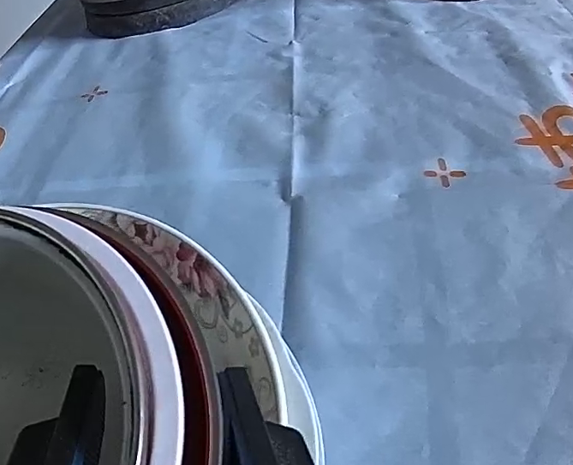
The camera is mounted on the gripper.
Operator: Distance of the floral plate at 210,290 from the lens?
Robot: 15.5 centimetres.
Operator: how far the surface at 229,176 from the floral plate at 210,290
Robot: They're about 12.2 centimetres apart.
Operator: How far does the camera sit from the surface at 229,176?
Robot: I'd estimate 26.8 centimetres.
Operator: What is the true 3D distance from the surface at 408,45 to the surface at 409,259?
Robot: Estimated: 19.3 centimetres.
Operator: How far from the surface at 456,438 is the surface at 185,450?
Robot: Approximately 11.5 centimetres.
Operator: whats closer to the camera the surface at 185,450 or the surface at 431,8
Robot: The surface at 185,450 is closest.
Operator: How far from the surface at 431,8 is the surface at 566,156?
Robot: Just about 19.6 centimetres.
